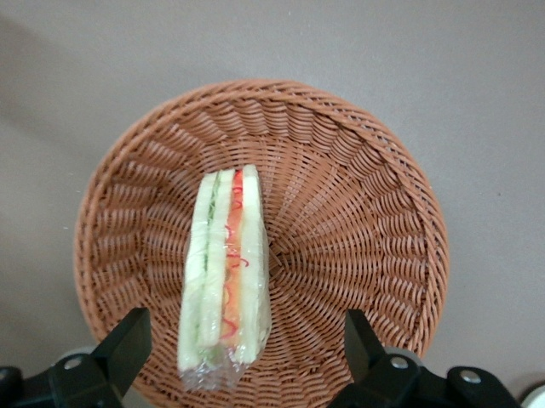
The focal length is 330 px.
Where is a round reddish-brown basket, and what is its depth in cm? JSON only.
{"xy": [358, 213], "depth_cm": 28.8}
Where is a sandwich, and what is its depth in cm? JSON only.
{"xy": [226, 272], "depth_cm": 21.3}
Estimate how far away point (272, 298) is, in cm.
30.2
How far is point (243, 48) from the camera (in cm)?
28.8
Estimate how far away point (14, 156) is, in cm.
31.0
